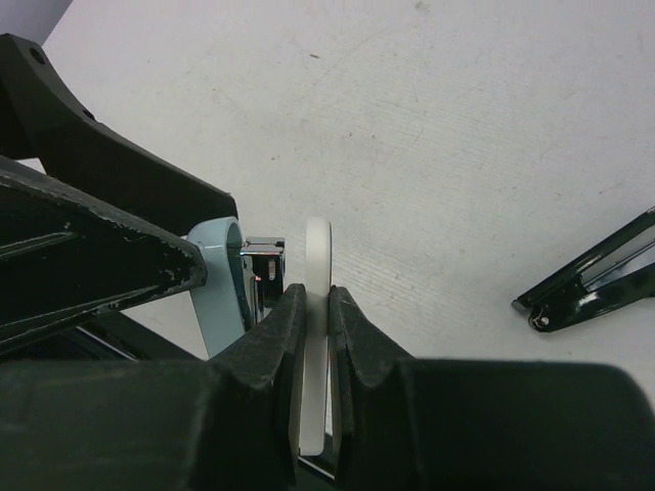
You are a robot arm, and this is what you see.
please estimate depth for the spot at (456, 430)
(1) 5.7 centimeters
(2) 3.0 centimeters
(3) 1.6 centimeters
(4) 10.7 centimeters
2
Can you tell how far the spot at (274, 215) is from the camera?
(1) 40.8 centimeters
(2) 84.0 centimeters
1
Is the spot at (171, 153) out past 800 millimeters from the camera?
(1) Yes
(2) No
2
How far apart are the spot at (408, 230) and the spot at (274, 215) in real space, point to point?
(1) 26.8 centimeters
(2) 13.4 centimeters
2
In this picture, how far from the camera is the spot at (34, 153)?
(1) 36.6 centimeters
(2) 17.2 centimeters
2
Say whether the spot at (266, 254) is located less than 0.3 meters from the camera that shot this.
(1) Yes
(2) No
1
